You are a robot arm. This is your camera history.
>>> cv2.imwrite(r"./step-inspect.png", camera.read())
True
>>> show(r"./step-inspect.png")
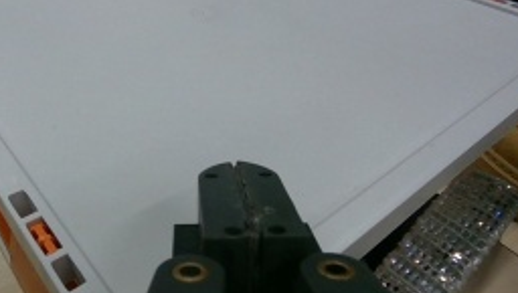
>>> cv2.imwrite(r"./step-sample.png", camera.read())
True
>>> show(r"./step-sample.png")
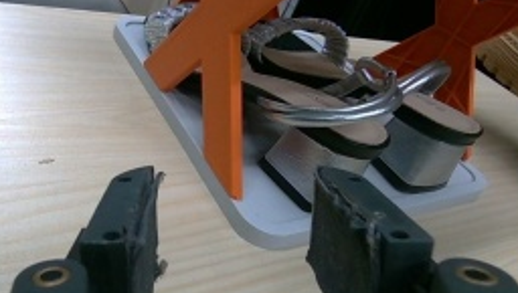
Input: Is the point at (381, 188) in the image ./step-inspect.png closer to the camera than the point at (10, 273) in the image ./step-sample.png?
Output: yes
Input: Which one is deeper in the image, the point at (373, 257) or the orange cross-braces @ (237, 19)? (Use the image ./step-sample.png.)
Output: the orange cross-braces @ (237, 19)
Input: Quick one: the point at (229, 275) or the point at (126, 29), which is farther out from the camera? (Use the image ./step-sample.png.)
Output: the point at (126, 29)
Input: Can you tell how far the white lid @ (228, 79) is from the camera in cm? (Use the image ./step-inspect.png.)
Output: 16.6 centimetres
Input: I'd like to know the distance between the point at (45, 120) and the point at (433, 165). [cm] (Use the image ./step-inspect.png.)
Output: 11.6 centimetres
